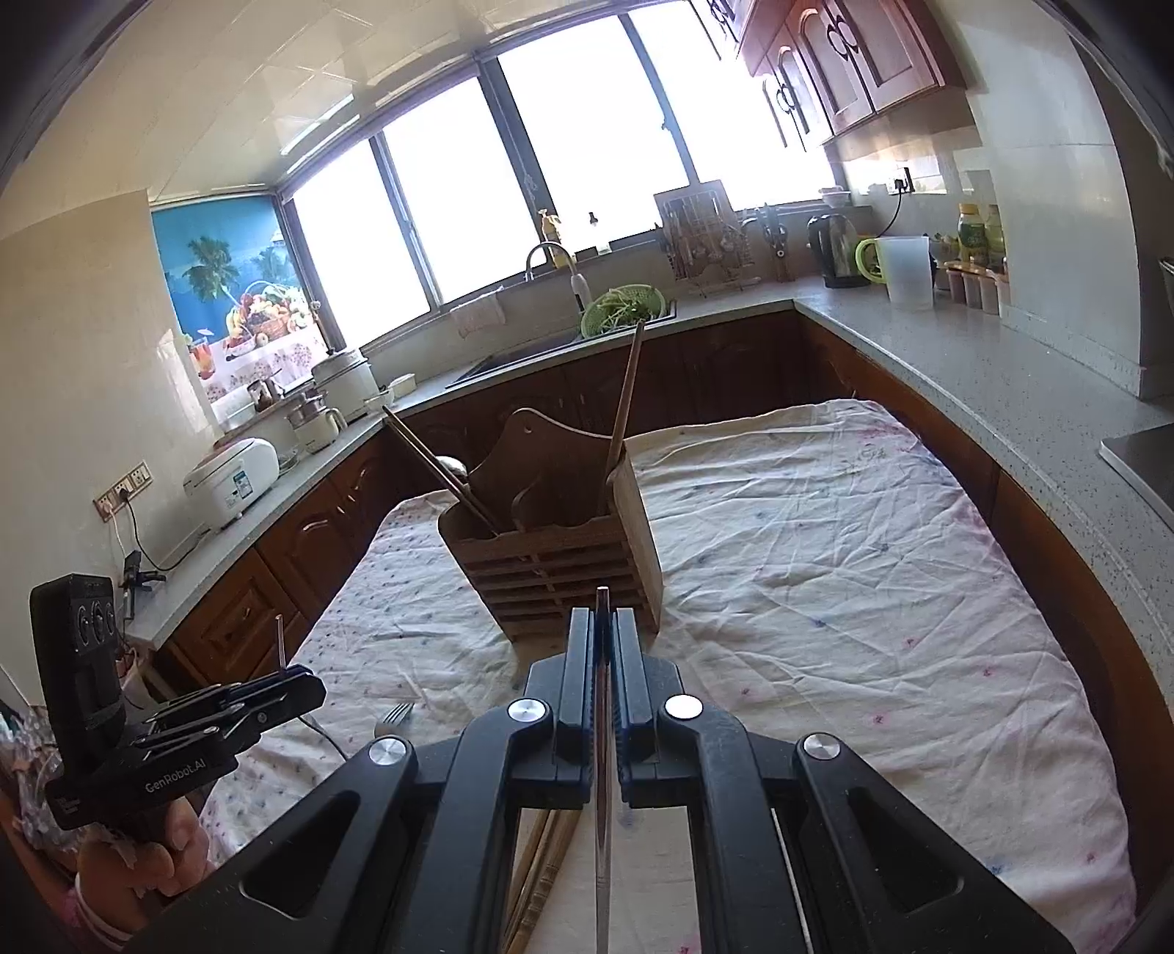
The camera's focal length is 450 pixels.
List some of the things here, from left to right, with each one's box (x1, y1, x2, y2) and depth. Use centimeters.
1. white rice cooker: [183, 438, 279, 530]; 101.6 cm
2. white rice cooker: [312, 348, 379, 423]; 165.1 cm
3. silver fork: [374, 701, 415, 738]; 35.1 cm
4. brown wooden utensil holder: [438, 409, 663, 641]; 36.1 cm
5. wooden chopstick: [502, 811, 560, 954]; 20.1 cm
6. wooden chopstick: [506, 809, 552, 936]; 20.9 cm
7. silver faucet: [525, 241, 594, 314]; 155.7 cm
8. yellow-capped bottle: [539, 209, 570, 269]; 155.1 cm
9. green vegetable basket: [581, 284, 667, 338]; 145.7 cm
10. black electric kettle: [808, 214, 869, 288]; 99.8 cm
11. clear plastic pitcher: [856, 236, 933, 310]; 68.9 cm

